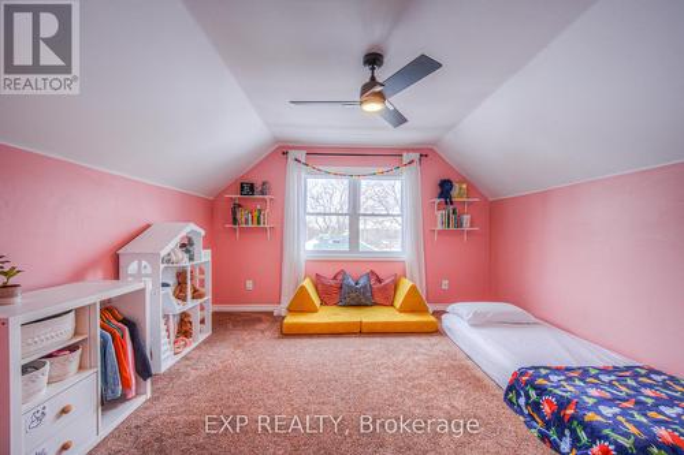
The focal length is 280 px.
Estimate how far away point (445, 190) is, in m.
4.070
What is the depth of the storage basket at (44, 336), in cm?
139.7
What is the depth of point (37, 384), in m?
1.325
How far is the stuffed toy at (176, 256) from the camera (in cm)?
266.4
